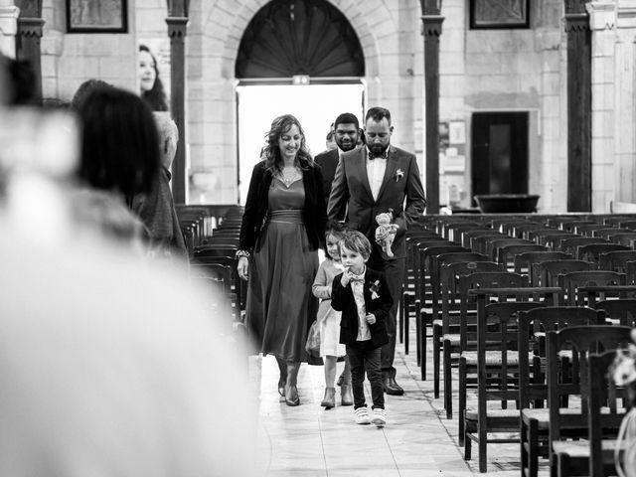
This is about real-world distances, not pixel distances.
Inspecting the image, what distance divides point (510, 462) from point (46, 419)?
583cm

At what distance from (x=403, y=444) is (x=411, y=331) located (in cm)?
548

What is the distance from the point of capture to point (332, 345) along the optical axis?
26.2 feet

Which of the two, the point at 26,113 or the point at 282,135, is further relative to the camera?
the point at 282,135

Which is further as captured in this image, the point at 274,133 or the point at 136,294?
the point at 274,133

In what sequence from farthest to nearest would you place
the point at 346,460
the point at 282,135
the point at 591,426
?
the point at 282,135 > the point at 346,460 > the point at 591,426

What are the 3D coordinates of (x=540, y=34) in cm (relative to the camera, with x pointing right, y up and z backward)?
(453, 416, -2497)

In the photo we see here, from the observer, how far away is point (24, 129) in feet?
4.74

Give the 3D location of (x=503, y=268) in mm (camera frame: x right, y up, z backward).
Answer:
(1331, -218, -8797)

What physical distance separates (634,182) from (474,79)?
4.52 meters

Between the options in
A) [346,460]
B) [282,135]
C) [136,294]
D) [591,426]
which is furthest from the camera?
[282,135]

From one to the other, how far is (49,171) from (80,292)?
27cm

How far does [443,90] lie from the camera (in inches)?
968

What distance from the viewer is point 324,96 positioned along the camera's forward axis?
2691 cm

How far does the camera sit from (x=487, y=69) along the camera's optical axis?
25.3 m

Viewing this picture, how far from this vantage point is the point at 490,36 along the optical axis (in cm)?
2522

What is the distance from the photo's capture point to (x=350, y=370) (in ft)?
26.3

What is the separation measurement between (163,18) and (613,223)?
11841 mm

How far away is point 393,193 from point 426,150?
1221 centimetres

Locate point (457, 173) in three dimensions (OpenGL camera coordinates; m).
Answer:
(2.77, 1.29, -24.31)

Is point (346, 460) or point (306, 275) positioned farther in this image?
point (306, 275)

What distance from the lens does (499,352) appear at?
7809 millimetres

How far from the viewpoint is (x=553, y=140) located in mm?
25281
